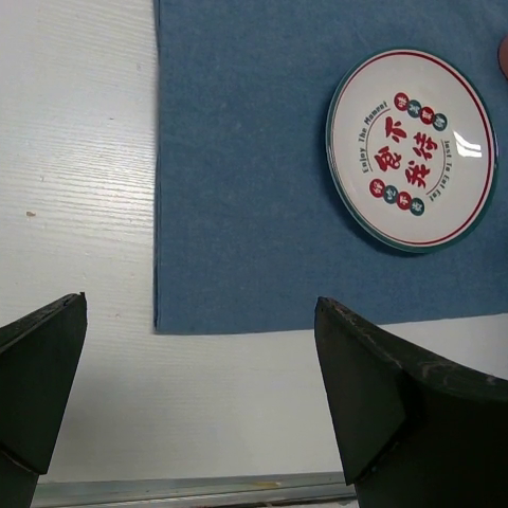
**Is the white plate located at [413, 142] still farther away than 18 centimetres along the line the tool tip is pointing? Reply YES or NO.**
YES

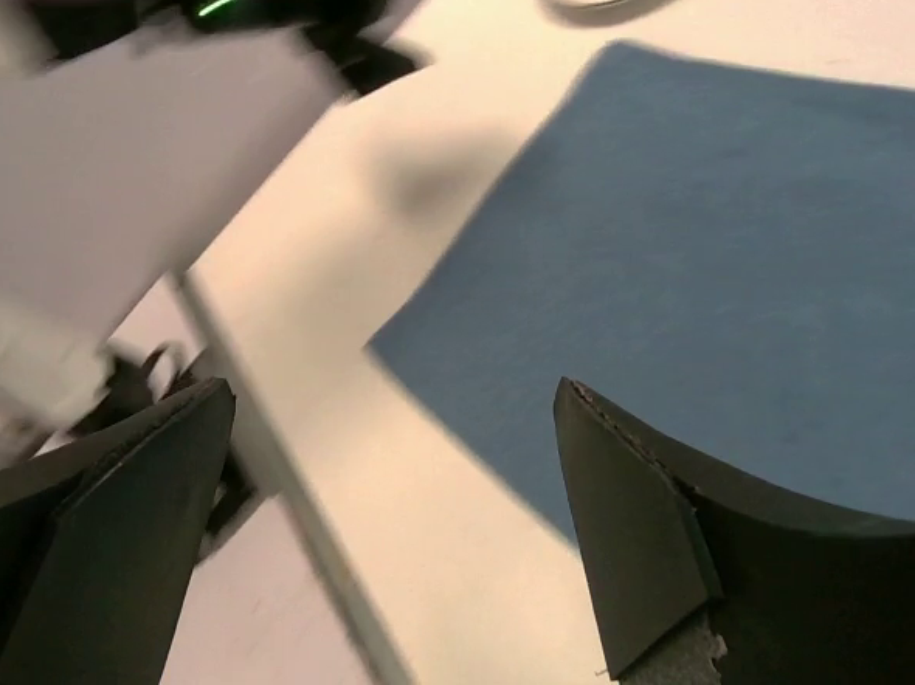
**Is the blue placemat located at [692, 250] still farther away than 20 centimetres along the line the tool tip is pointing? Reply YES or NO.**
YES

